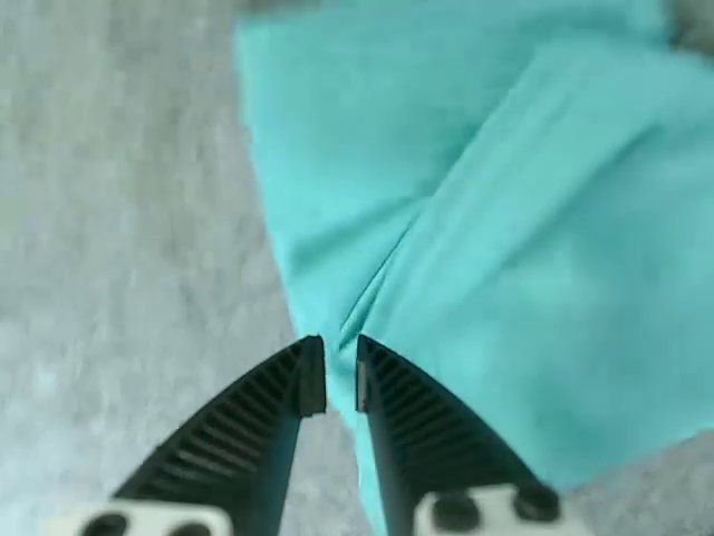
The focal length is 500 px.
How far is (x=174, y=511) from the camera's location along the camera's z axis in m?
0.073

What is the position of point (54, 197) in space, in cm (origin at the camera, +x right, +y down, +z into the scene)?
(-9.6, -2.3, 16.2)

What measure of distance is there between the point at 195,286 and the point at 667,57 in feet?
0.550

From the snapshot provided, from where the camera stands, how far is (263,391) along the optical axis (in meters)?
0.108

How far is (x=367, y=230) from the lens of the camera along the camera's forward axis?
172 mm

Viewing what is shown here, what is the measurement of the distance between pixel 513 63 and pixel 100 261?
148 millimetres

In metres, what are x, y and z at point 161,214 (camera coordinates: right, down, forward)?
(-0.064, -0.018, 0.167)

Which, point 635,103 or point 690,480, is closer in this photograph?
point 635,103

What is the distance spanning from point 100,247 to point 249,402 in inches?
3.88

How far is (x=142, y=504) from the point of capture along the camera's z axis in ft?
0.250

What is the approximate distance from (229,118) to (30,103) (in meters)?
0.058

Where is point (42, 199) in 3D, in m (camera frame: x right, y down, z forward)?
(-0.100, -0.022, 0.162)

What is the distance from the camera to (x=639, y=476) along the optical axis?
240 millimetres

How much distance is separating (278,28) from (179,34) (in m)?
0.028

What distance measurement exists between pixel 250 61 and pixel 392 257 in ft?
0.245

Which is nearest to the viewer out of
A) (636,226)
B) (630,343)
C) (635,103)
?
(635,103)

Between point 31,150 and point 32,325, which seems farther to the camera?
point 32,325

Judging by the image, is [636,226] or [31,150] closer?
[31,150]

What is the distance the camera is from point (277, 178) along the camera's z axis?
0.163 m

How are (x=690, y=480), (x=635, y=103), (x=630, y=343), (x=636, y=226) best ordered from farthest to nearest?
(x=690, y=480) > (x=630, y=343) > (x=636, y=226) > (x=635, y=103)

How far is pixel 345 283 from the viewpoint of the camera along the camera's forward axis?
0.567 ft

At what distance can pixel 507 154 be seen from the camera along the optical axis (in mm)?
160

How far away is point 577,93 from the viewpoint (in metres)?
0.153
